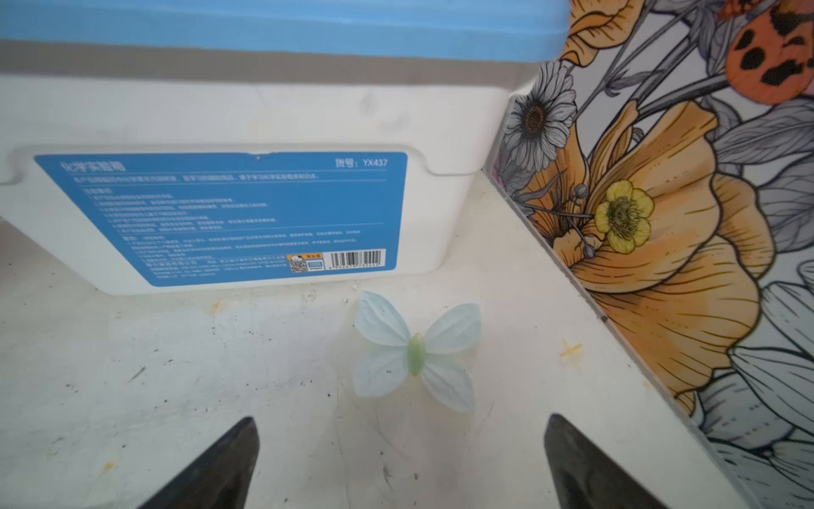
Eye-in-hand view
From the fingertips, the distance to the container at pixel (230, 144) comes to 140 millimetres.
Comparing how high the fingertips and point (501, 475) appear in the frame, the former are higher.
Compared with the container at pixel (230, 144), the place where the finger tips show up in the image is lower.
